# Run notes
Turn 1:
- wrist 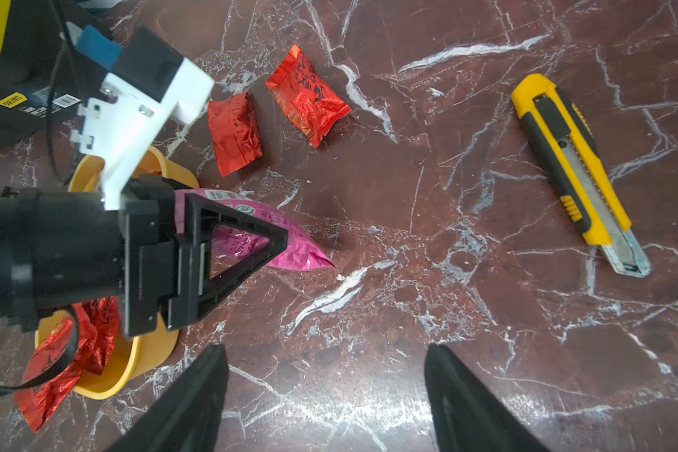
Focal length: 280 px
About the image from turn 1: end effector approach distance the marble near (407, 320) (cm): 11.8
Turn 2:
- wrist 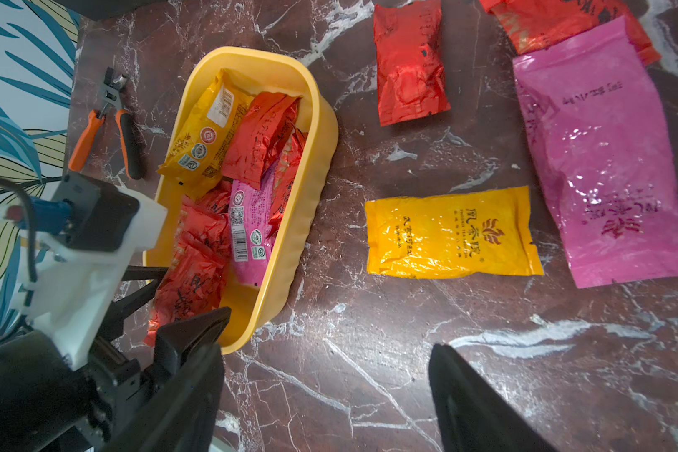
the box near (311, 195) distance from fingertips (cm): 16.5
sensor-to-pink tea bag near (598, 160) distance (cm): 15.8
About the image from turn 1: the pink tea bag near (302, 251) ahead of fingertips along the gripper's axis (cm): 13.0
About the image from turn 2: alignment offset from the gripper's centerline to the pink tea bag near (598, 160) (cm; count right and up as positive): (15.3, 3.5)
